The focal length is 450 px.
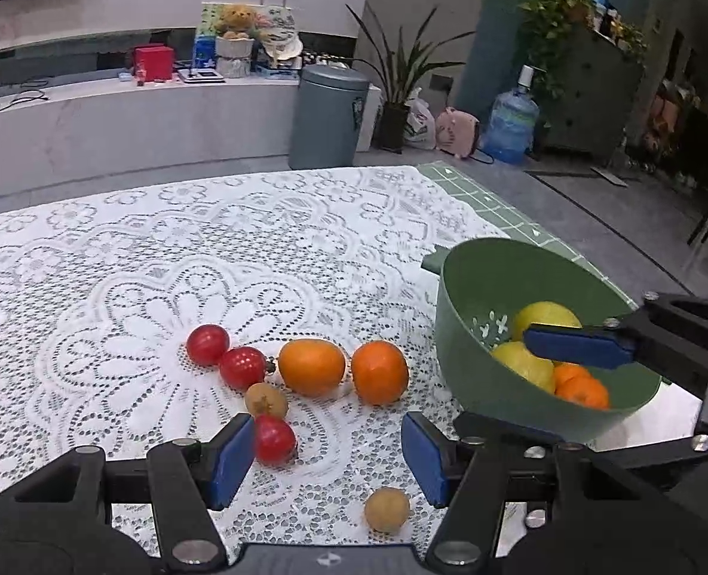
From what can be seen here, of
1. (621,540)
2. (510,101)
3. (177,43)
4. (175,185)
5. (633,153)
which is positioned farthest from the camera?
(633,153)

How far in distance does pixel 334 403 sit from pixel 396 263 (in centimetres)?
20.5

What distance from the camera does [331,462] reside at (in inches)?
10.52

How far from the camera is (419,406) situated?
0.32m

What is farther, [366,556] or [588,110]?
[588,110]

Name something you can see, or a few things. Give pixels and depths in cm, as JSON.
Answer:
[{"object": "long pale media counter", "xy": [116, 115], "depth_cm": 127.0}, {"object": "teddy bear", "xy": [236, 18], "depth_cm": 147.1}, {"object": "green grid-printed mat", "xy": [502, 209], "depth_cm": 67.7}, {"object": "potted plant", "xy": [400, 78], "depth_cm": 190.6}, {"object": "green bowl", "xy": [480, 282], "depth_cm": 39.1}, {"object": "grey-green bin", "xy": [328, 117], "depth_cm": 150.9}]

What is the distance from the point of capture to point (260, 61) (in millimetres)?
1633

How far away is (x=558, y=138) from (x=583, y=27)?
2.598ft

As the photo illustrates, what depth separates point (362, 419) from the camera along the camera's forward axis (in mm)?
300

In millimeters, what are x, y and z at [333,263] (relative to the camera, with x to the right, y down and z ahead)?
(-21, -24, 446)

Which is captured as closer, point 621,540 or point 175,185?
point 621,540

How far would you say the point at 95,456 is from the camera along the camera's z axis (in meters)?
0.08

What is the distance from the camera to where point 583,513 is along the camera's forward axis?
64mm

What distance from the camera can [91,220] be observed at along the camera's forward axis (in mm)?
428

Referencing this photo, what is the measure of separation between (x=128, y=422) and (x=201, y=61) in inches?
65.89

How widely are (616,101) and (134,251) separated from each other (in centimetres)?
356.3

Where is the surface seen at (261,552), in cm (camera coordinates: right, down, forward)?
(-1.4, 4.0, 5.7)

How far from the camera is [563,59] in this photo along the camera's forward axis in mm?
2257
